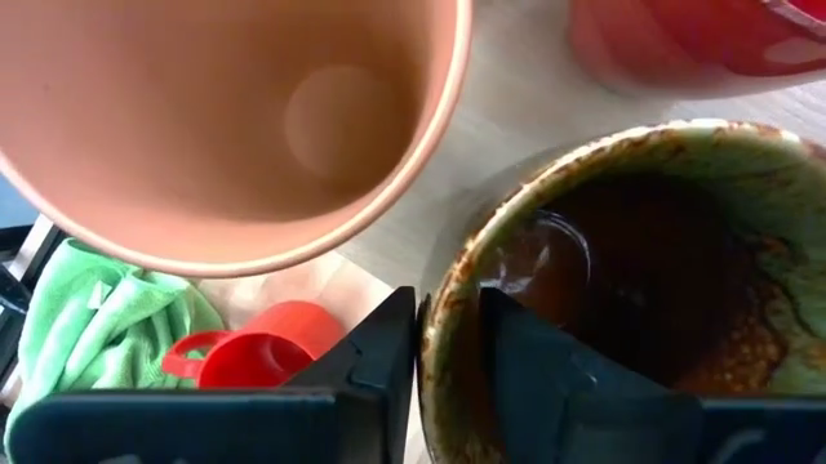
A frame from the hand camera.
(1) Does the extended centerline of the gripper come within 2 inches of the mug at [658, 258]?
Solution: no
(2) I'm trying to aim at the peach tumbler at [221, 117] — tell me the sideways and up/down shift. Use a full sentence.
Solution: The in-plane displacement between the gripper axis and the peach tumbler at [221, 117] amounts to 2.9 inches left and 1.8 inches up.
(3) distance camera the peach tumbler at [221, 117]
Use a full sentence.
Solution: Relative to the camera, the peach tumbler at [221, 117] sits at a depth of 5.3 inches.
(4) The mug at [658, 258] — depth? Use a full sentence.
Solution: The range from the camera to the mug at [658, 258] is 5.6 inches.
